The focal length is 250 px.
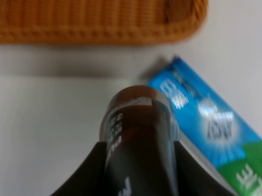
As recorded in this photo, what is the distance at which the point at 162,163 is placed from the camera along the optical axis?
0.08m

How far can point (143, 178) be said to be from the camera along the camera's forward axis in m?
0.07

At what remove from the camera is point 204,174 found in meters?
0.08

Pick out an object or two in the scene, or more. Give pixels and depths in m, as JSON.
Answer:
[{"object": "brown bottle", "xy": [137, 123], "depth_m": 0.095}]

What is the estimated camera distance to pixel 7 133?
33.8 cm

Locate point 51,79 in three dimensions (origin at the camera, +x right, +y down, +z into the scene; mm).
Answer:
(-111, -25, 344)

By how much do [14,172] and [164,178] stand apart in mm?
53

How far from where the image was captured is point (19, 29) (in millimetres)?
261

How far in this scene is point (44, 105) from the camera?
339 millimetres

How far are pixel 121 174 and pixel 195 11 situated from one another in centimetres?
20.2

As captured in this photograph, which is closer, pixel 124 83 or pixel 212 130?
pixel 212 130

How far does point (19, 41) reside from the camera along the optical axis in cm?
25.8

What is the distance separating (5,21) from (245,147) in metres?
0.34

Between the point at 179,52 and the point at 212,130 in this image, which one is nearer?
the point at 212,130

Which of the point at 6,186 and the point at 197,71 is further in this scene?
the point at 197,71

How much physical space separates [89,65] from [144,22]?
0.304ft

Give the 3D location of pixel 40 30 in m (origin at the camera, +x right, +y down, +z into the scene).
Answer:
(-0.094, -0.070, 0.258)

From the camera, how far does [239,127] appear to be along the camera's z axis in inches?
10.34
